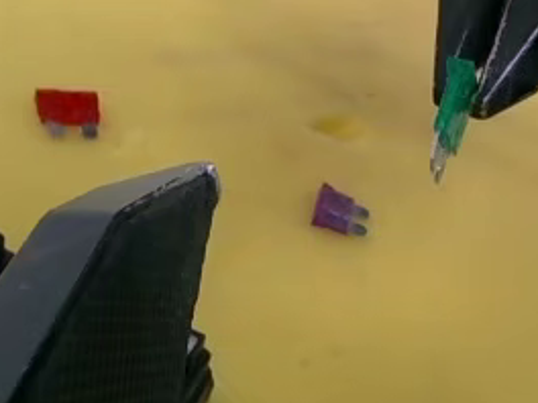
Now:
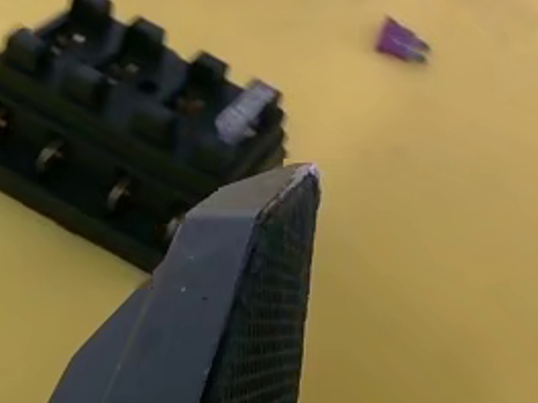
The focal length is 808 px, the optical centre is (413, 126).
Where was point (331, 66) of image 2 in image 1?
[263, 251]
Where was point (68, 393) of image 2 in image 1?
on the gripper
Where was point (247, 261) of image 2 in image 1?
on the gripper
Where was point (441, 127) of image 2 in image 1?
[386, 314]
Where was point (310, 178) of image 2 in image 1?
on the gripper
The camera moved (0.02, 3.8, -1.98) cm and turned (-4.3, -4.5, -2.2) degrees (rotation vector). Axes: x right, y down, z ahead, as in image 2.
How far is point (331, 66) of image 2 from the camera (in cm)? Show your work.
In image 1: (263, 251)
Lens distortion: small
Without the rotation = (263, 251) rotated by (4.3, 4.5, 2.2) degrees = (325, 184)
Parallax in y = 184 − 66 = 118 px
Pixels from centre = 184 − 126 = 58 px
Depth = (focal length × move down − pixels from centre × move ahead) ÷ parallax = (808 × 3.8 − 58 × (-1.98)) ÷ 118 = (3070.4 − (-114.84)) ÷ 118 = 3185.24 ÷ 118 = 27.0 cm
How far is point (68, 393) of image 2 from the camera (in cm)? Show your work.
In image 1: it moves with the camera, so can't triangulate
Estimated depth ≈ 6.0 cm
